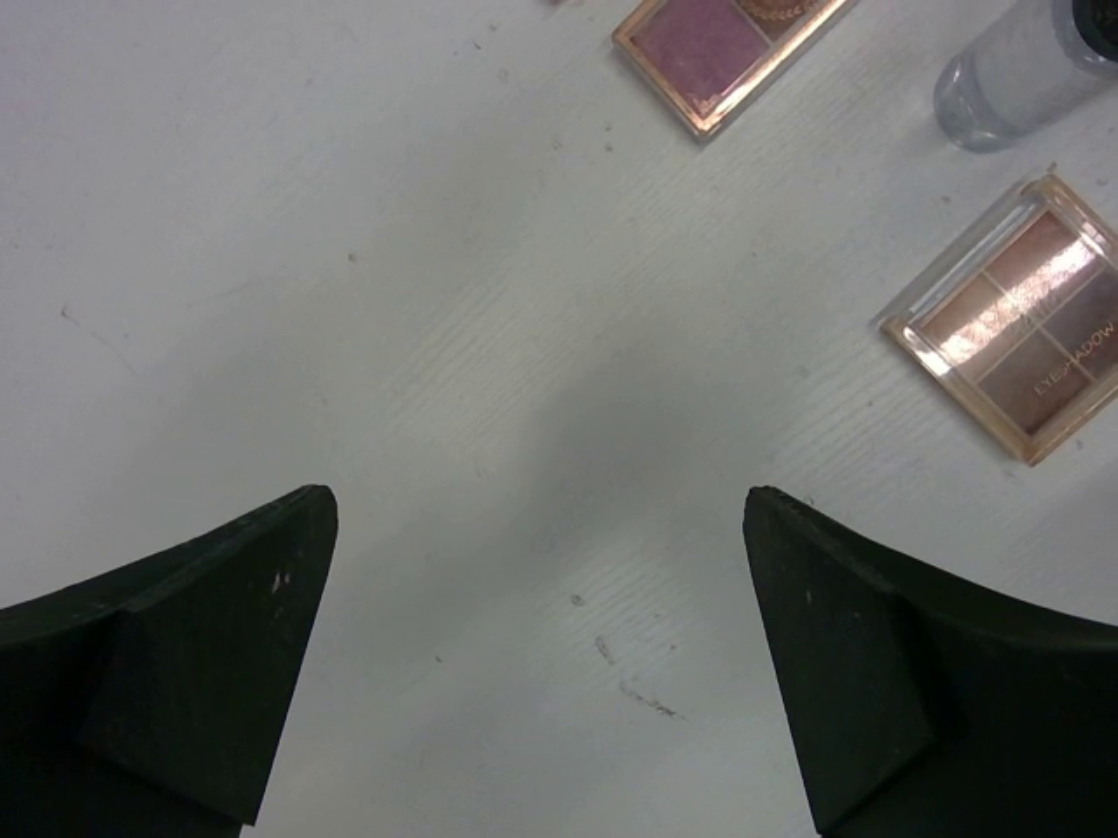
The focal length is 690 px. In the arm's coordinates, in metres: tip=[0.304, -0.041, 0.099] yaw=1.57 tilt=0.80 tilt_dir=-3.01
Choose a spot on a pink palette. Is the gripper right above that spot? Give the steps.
Pink palette: pixel (708, 53)
Going straight down, the gripper lands at: (587, 447)
Error right in the image ≈ 0.041 m
Error up in the image ≈ 0.131 m
Image right, in the arm's axes = (cos(yaw), sin(yaw)) = (cos(1.57), sin(1.57)) = (0.001, 1.000)
Image up, in the arm's axes = (-sin(yaw), cos(yaw)) = (-1.000, 0.001)
Move = error right · image right + error up · image up = 0.041 · (0.001, 1.000) + 0.131 · (-1.000, 0.001) = (-0.131, 0.041) m
Target = tip + move = (0.304, -0.041) + (-0.131, 0.041) = (0.173, 0.000) m
Distance to move = √((-0.131)² + 0.041²) = 0.137 m
Lined up (within 0.02 m)? 0.137 ≥ 0.02, so no
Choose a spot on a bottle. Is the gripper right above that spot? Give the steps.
Bottle: pixel (1045, 56)
Going straight down, the gripper lands at: (587, 447)
Error right in the image ≈ 0.118 m
Error up in the image ≈ 0.104 m
Image right, in the arm's axes = (cos(yaw), sin(yaw)) = (cos(1.57), sin(1.57)) = (0.001, 1.000)
Image up, in the arm's axes = (-sin(yaw), cos(yaw)) = (-1.000, 0.001)
Move = error right · image right + error up · image up = 0.118 · (0.001, 1.000) + 0.104 · (-1.000, 0.001) = (-0.104, 0.118) m
Target = tip + move = (0.304, -0.041) + (-0.104, 0.118) = (0.200, 0.077) m
Distance to move = √((-0.104)² + 0.118²) = 0.157 m
Lined up (within 0.02 m)? 0.157 ≥ 0.02, so no
